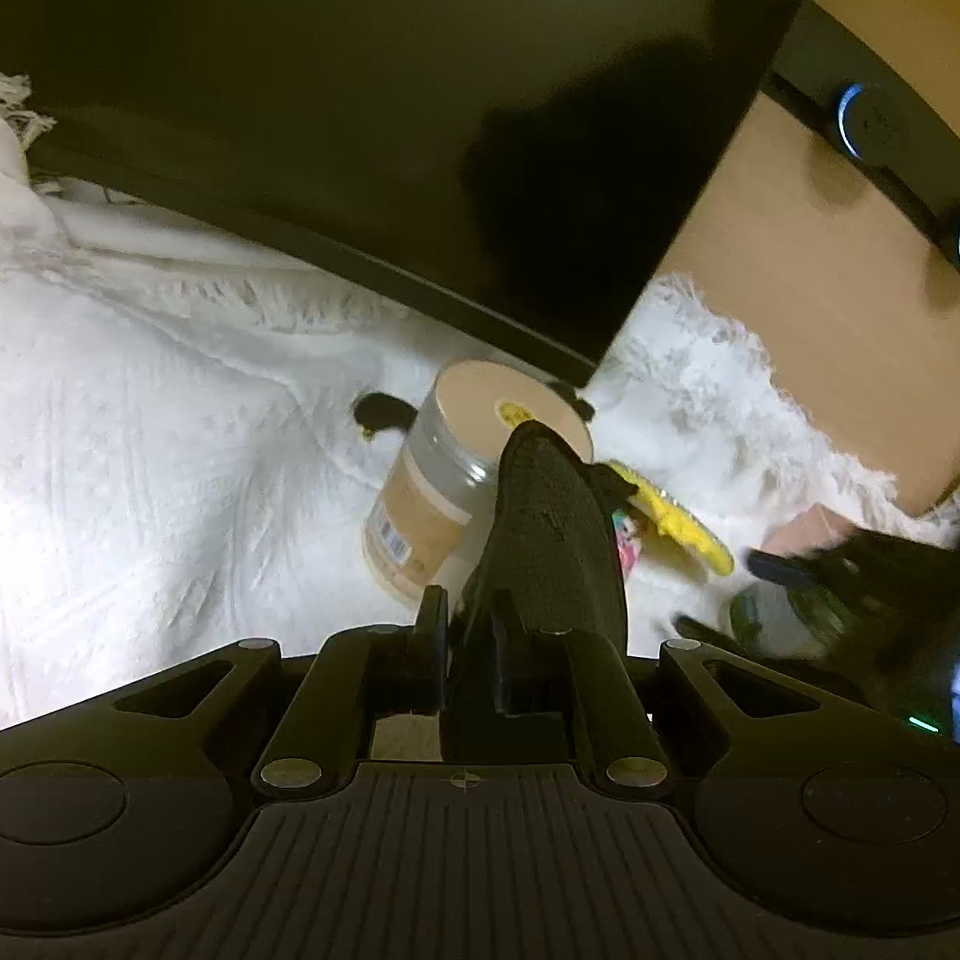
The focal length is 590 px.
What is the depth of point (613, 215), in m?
0.256
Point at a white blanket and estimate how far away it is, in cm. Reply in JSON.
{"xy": [106, 465], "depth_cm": 20.2}
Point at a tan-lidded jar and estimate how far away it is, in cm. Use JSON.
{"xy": [428, 525], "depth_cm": 23.9}
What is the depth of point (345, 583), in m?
0.265
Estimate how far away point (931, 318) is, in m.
0.377
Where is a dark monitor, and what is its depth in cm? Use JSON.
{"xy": [485, 133], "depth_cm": 23.6}
